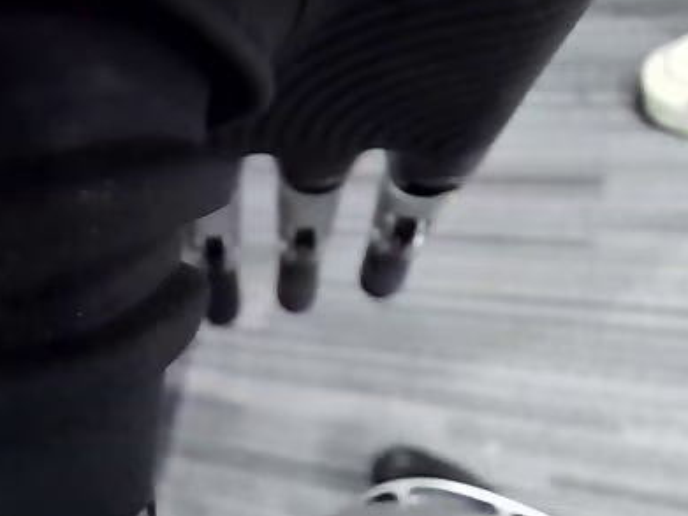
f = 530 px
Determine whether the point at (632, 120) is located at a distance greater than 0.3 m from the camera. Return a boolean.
true
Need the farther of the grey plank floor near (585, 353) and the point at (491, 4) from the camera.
the grey plank floor near (585, 353)
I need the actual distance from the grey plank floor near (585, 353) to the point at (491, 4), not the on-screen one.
about 0.513 m
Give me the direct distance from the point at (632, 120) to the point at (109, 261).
about 0.619 m
